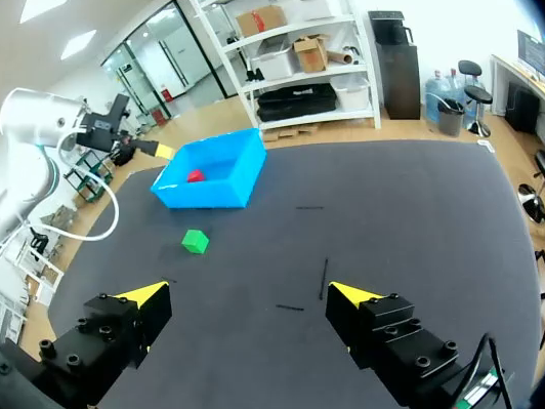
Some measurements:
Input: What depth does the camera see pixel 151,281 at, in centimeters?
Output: I'd estimate 34.8 cm.
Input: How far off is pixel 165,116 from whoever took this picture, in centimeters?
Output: Maybe 374.2 cm.
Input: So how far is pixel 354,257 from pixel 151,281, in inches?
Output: It comes to 14.1 in.
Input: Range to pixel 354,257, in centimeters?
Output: Depth: 26.8 cm.
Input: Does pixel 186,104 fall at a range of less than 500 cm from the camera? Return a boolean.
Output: true
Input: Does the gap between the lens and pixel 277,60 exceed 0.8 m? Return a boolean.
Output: true
